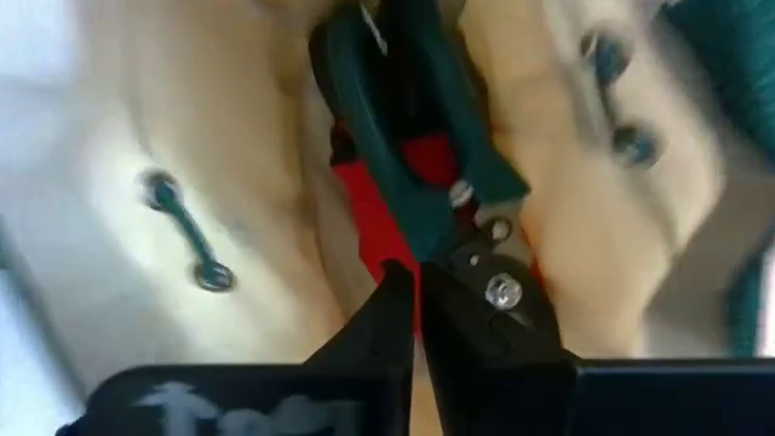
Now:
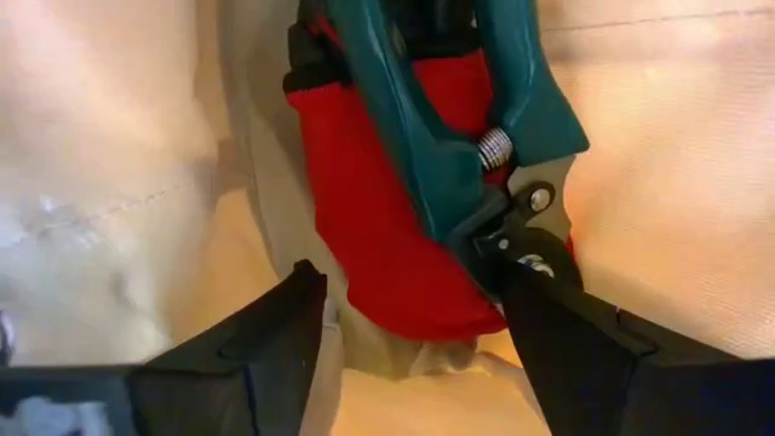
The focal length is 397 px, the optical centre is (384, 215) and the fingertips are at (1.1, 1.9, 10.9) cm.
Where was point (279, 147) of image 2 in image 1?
[336, 199]
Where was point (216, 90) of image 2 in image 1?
[294, 162]
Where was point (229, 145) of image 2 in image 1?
[304, 197]
